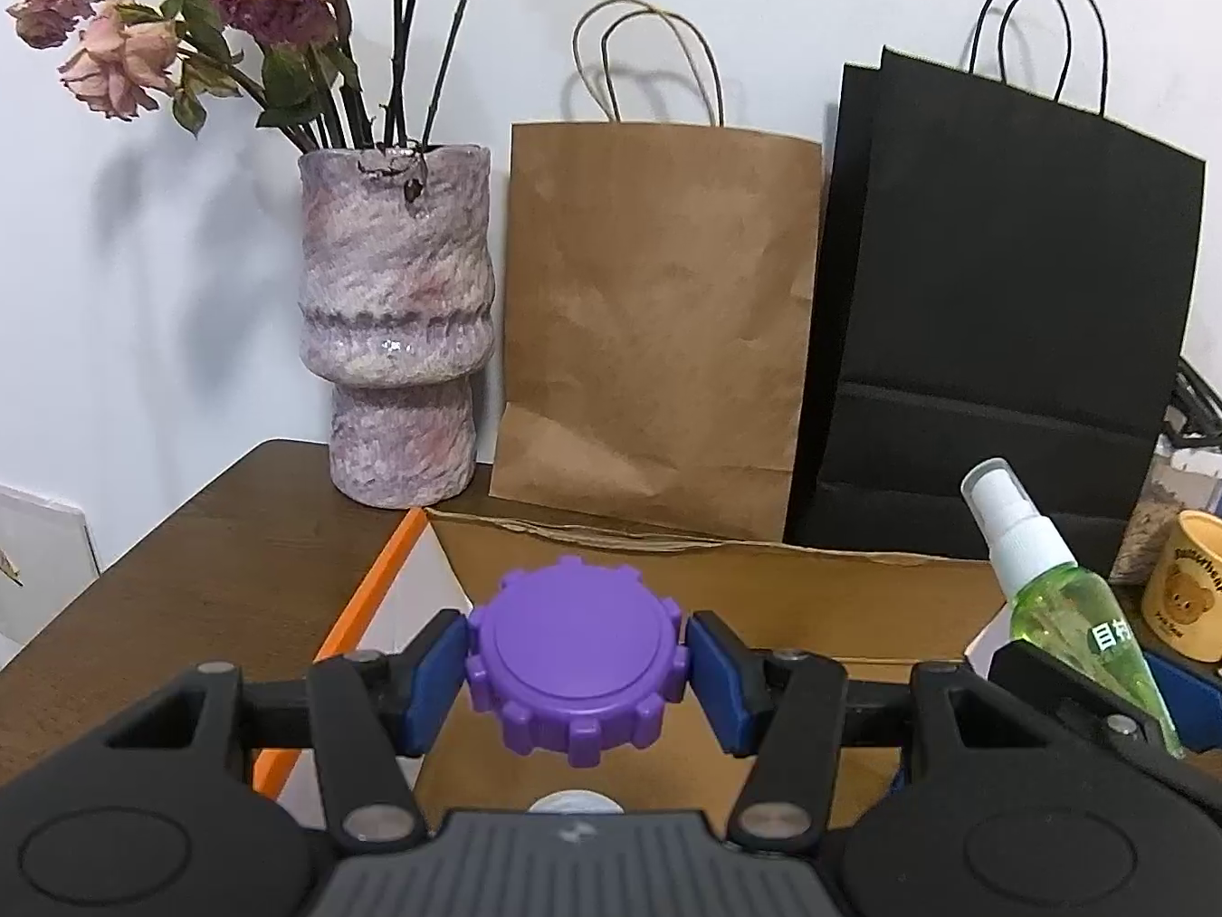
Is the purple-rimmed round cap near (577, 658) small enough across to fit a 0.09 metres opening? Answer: Yes.
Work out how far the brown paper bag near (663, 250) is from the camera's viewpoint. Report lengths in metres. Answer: It's 0.405 metres away.
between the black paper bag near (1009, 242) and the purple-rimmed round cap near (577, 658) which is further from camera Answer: The farther one is the black paper bag.
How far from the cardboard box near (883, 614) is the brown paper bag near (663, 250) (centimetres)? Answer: Approximately 25.0 centimetres.
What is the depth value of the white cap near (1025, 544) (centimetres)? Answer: Depth: 14.9 centimetres.
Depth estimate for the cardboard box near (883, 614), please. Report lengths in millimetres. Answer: The cardboard box near (883, 614) sits about 320 millimetres away.
